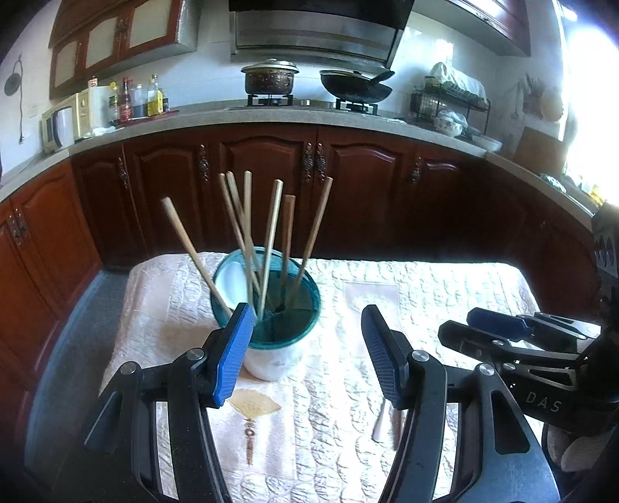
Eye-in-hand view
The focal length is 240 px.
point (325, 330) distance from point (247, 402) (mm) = 163
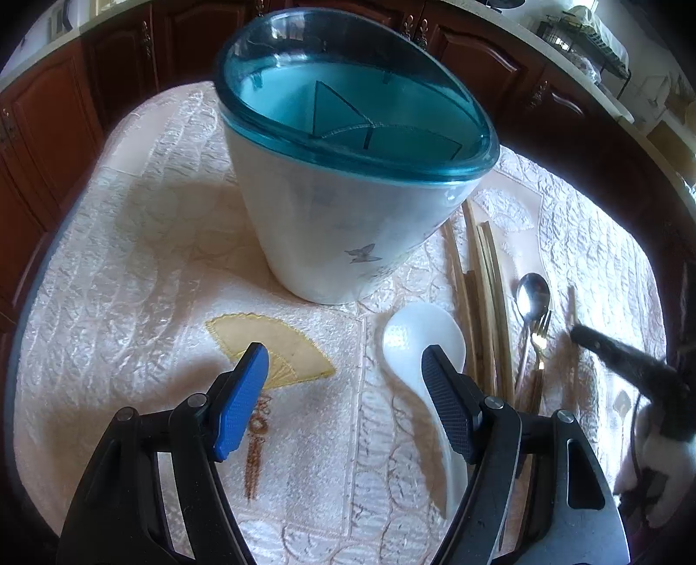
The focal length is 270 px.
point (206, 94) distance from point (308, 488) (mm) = 339
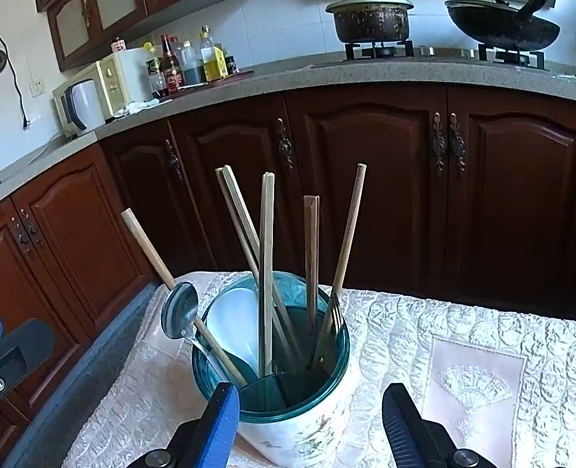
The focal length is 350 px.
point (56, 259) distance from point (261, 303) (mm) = 1136
